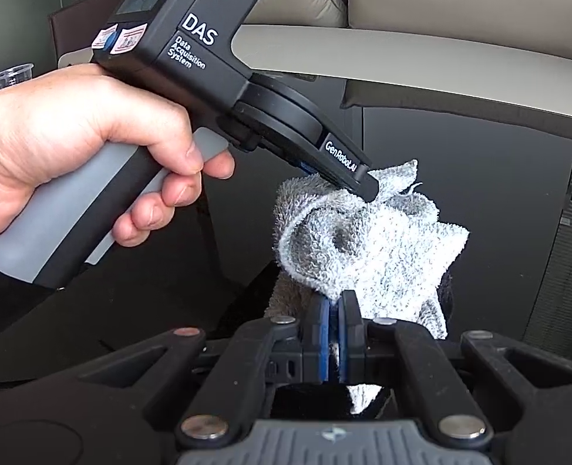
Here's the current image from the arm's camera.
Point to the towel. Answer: (372, 250)
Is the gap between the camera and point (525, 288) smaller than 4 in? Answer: no
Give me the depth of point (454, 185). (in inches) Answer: Close to 13.2 in.
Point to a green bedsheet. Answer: I don't see any green bedsheet in this image.
